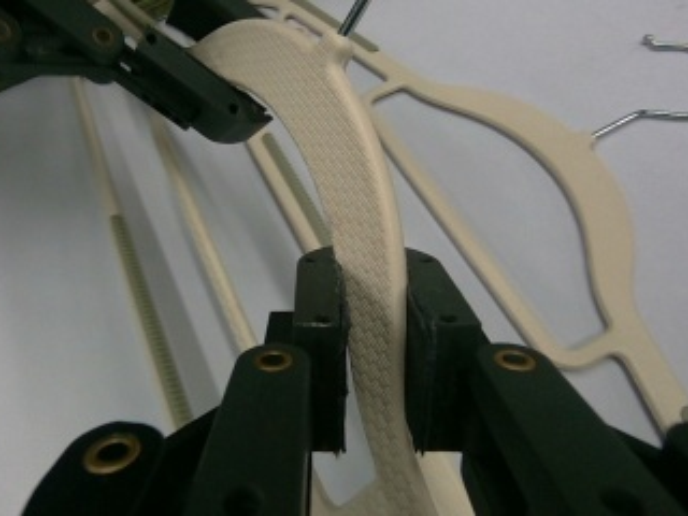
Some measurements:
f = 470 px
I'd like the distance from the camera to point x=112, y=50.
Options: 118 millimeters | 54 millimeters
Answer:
118 millimeters
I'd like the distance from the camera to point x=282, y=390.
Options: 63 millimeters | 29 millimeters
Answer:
63 millimeters
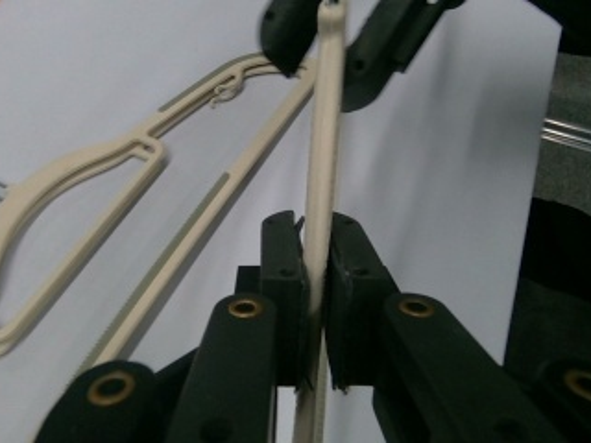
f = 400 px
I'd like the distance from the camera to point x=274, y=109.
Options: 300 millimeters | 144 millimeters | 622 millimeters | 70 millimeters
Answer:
300 millimeters
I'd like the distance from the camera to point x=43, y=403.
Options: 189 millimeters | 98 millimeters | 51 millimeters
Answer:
189 millimeters
